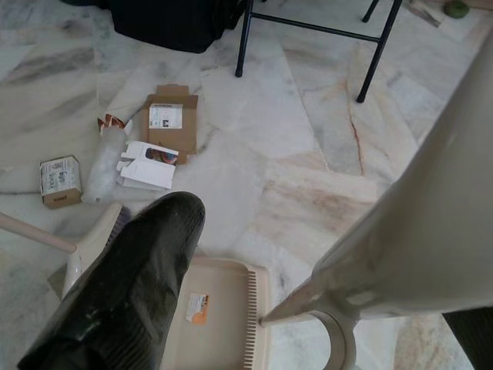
### Depth of the small box at (60, 180) from the viewer?
A. 36.8 cm B. 17.5 cm C. 77.5 cm D. 162.9 cm
C. 77.5 cm

### What does the small box at (60, 180) measure lengthwise?
A. 5.0 cm B. 8.1 cm C. 13.1 cm D. 3.1 cm
C. 13.1 cm

